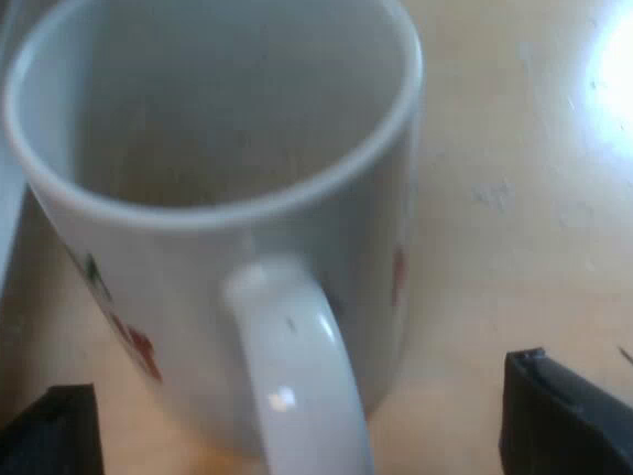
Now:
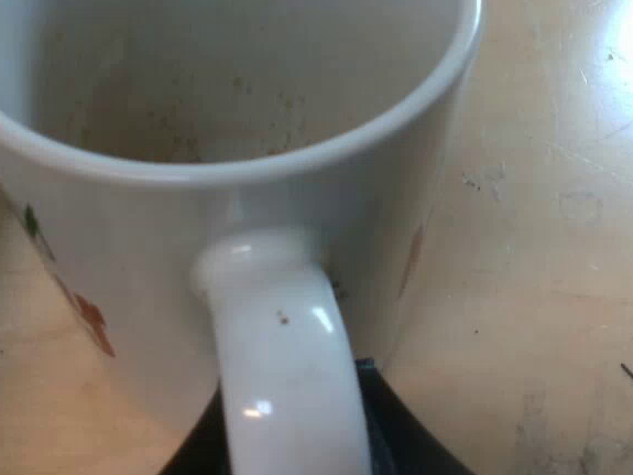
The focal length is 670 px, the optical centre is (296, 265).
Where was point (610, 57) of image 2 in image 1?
[593, 86]
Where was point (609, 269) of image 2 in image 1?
[604, 268]
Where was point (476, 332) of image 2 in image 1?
[491, 325]
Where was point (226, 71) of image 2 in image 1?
[271, 104]
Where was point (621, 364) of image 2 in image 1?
[619, 347]
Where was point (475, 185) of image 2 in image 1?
[482, 199]
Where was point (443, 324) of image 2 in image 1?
[461, 319]
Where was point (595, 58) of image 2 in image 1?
[579, 87]
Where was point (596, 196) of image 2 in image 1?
[588, 206]
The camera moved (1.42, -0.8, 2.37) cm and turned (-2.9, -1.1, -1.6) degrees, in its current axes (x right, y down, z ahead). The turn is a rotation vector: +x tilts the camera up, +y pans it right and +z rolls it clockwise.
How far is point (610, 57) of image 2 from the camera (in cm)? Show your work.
In image 1: (593, 86)
Lens distortion: small
Corrected for the turn = (593, 86) rotated by (2.9, 1.1, 1.6) degrees = (619, 56)
Shift in x = 619 - 610 = 9 px, too small to triangulate
Depth by eye: about 22.8 cm
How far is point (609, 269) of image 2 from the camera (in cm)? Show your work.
In image 1: (604, 268)
Lens distortion: small
Corrected for the turn = (604, 268) rotated by (2.9, 1.1, 1.6) degrees = (620, 243)
Shift in y = 243 - 269 = -26 px
Pixels from centre = 243 - 265 = -22 px
Depth = (focal length * move down - pixels from centre * move ahead) / shift = (670 * (-0.8) - (-22) * 2.37) / (-26) = (-536 - (-52.14)) / (-26) = -483.86 / (-26) = 18.6 cm
